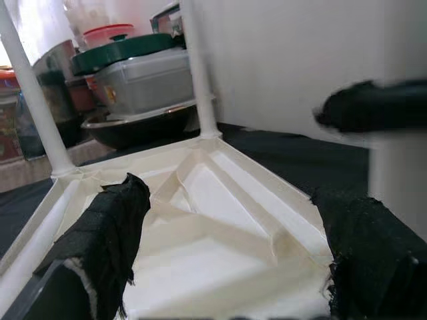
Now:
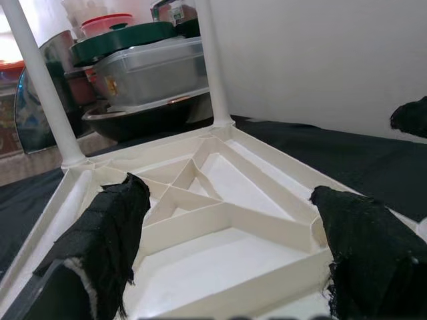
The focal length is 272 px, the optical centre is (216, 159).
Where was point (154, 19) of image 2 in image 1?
[154, 30]
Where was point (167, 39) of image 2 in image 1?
[166, 50]
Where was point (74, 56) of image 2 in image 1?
[75, 65]
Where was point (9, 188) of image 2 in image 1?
[8, 194]
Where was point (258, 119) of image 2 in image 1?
[252, 128]
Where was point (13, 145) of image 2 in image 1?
[14, 152]
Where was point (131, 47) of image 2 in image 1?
[131, 58]
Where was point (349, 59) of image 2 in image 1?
[340, 73]
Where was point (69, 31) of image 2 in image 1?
[70, 41]
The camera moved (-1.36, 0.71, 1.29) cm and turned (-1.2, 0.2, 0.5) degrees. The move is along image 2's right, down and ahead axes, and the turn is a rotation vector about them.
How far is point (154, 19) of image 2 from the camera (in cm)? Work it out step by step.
Same point in image 1: (154, 30)
Lens distortion: small
With the camera's turn undone = (154, 30) rotated by (1.2, -0.2, -0.5) degrees = (151, 23)
Parallax in y = 23 - 19 = 4 px, too small to triangulate
Depth ≈ 91.9 cm
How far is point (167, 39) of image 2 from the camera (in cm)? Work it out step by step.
Same point in image 1: (166, 50)
Lens distortion: small
With the camera's turn undone = (166, 50) rotated by (1.2, -0.2, -0.5) degrees = (164, 44)
Parallax in y = 44 - 39 = 5 px, too small to triangulate
Depth ≈ 72.4 cm
